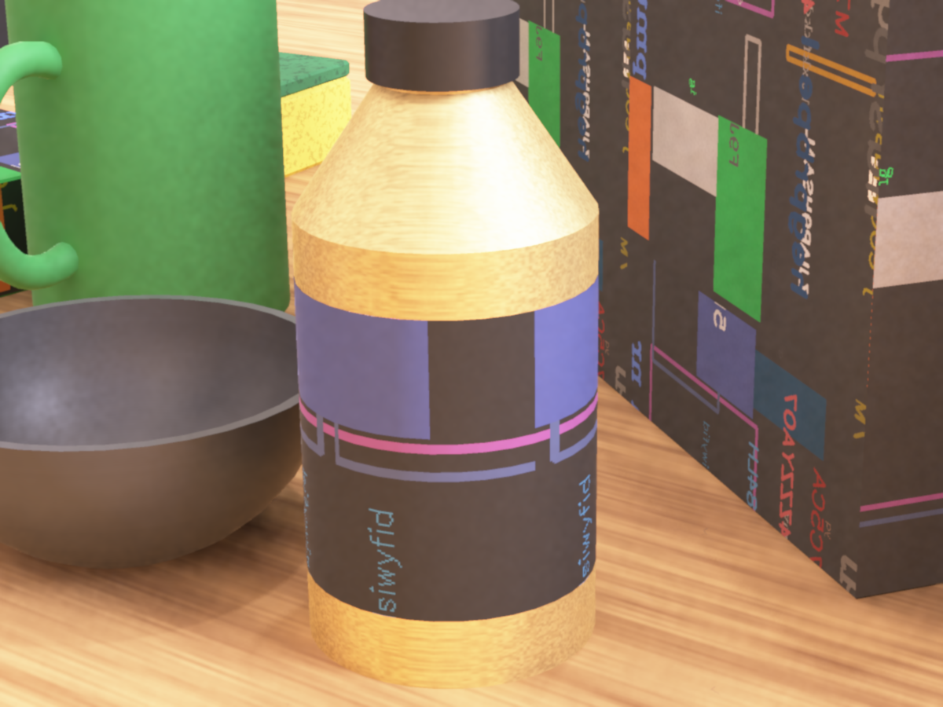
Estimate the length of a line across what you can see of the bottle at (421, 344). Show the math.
Physical size ≈ 5.9 cm
Endpoints: (296, 344), (597, 344)
Size in pixels = 597 - 296 = 301 px
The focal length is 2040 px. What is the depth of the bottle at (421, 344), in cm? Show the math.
Distance = focal length * physical size / size in pixels = 2040 * 5.9 / 301 = 40.0 cm
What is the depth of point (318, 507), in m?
0.41
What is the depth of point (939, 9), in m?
0.40
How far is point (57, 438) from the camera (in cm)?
50.3
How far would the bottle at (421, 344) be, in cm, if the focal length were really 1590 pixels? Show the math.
Distance = focal length * physical size / size in pixels = 1590 * 5.9 / 301 = 31.2 cm
